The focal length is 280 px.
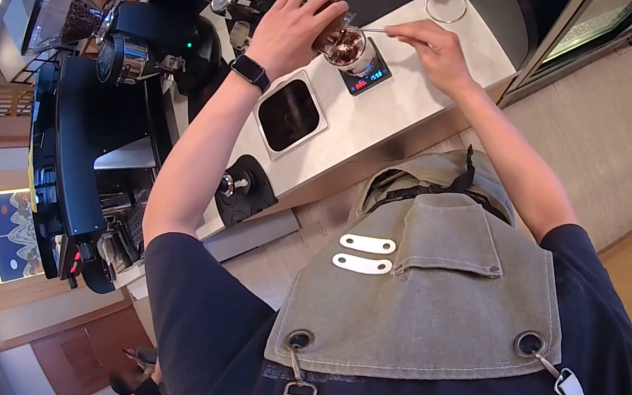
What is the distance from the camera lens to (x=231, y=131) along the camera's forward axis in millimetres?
345

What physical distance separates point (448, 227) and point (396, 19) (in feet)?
1.504

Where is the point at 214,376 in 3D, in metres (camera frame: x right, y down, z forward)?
(-0.089, 0.145, 0.187)

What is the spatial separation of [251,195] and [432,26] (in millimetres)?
564

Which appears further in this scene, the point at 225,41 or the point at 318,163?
the point at 225,41

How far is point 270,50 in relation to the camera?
1.078 feet

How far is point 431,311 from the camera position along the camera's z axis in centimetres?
20.7

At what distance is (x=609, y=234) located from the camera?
892 mm

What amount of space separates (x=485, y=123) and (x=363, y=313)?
0.302 metres

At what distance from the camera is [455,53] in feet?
1.029

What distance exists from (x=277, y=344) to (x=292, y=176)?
46.4 centimetres

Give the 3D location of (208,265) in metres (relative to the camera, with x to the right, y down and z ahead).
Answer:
(-0.123, 0.078, 0.299)

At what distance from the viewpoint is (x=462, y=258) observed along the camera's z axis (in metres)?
0.248

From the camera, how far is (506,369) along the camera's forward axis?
5.59 inches

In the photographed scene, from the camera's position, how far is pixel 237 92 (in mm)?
328

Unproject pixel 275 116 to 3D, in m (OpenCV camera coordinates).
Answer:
(-0.121, -0.230, 0.787)

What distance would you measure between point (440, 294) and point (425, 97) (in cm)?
40.8

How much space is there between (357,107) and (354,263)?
1.237ft

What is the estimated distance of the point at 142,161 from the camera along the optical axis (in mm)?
667
